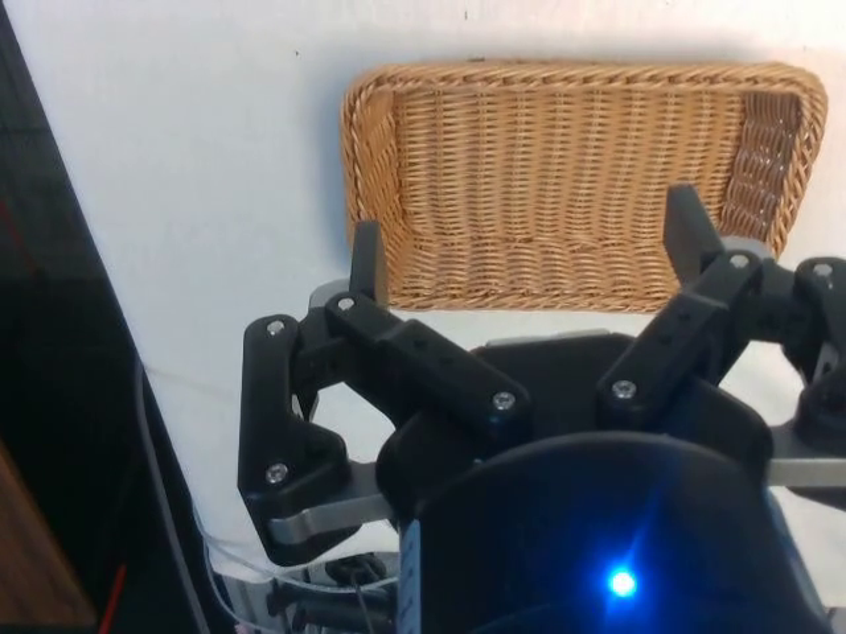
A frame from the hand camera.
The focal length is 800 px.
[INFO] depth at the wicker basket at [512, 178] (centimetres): 57.7
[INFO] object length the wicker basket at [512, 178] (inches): 11.6
